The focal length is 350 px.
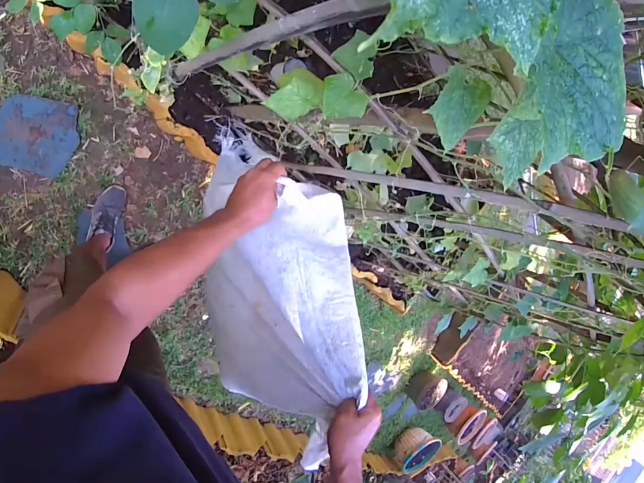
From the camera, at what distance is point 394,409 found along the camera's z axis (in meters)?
2.569

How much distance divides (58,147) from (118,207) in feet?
1.041

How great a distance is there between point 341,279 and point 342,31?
1.271ft

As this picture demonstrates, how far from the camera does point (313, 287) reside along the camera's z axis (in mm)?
559

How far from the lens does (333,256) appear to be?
60.3cm

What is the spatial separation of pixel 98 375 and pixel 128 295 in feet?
0.367

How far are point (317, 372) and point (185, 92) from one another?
86.9 cm

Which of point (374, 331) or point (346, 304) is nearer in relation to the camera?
point (346, 304)

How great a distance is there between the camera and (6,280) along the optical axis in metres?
0.903

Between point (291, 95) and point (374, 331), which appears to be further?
point (374, 331)

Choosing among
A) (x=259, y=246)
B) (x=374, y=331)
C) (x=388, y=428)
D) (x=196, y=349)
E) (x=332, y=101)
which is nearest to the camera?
(x=332, y=101)

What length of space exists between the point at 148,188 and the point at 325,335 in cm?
98.8

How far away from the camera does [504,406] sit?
11.378 ft

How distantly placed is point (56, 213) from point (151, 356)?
0.748 meters

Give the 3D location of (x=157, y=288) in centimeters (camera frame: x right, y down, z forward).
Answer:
(-18.6, 5.7, 37.1)

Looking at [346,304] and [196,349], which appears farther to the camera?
[196,349]

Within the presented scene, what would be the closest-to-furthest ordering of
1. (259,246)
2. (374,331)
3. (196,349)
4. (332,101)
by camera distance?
(332,101) → (259,246) → (196,349) → (374,331)

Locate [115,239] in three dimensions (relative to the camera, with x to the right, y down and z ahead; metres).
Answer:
(-0.724, -0.001, 1.096)

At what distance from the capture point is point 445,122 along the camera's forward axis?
297mm

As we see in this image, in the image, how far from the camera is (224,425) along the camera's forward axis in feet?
5.165

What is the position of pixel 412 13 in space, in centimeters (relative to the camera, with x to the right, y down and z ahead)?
(3.3, -6.8, 9.1)

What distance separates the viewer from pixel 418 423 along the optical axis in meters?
2.831

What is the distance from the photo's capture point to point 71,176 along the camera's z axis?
99.1 centimetres
